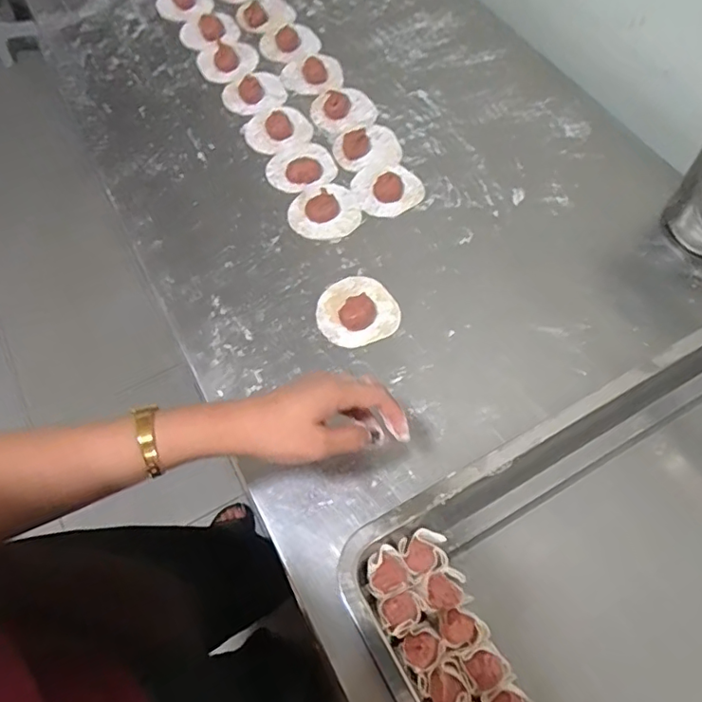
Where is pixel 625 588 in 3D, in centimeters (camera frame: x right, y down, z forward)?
(23.3, 20.2, 46.9)

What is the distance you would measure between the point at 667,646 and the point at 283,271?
49.0 centimetres

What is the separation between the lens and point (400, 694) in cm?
42.2

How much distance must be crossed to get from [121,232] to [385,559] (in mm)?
470

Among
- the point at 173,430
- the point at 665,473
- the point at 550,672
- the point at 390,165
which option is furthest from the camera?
the point at 390,165

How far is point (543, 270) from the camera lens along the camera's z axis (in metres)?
0.595

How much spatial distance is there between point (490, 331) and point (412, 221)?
0.164 meters

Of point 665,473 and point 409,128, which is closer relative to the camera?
point 665,473

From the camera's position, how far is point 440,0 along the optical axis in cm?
80.5

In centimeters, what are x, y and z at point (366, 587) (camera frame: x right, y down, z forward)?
(1.2, 18.6, 43.5)

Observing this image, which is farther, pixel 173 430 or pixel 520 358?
pixel 520 358

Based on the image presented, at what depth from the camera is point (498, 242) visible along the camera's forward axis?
613mm

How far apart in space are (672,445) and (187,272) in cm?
51.6

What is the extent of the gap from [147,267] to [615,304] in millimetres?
511

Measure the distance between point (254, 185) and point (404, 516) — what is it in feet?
1.408

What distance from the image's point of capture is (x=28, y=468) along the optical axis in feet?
1.094

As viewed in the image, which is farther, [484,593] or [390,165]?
[390,165]

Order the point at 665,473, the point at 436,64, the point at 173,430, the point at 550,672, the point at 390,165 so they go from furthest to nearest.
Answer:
the point at 436,64 > the point at 390,165 > the point at 665,473 > the point at 550,672 > the point at 173,430

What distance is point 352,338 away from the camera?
56.6 cm

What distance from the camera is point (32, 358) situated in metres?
1.864

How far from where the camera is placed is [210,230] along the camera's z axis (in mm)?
637

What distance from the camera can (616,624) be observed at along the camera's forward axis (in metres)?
0.457

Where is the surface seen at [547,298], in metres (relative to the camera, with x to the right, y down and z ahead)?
(0.206, -0.055, 0.578)
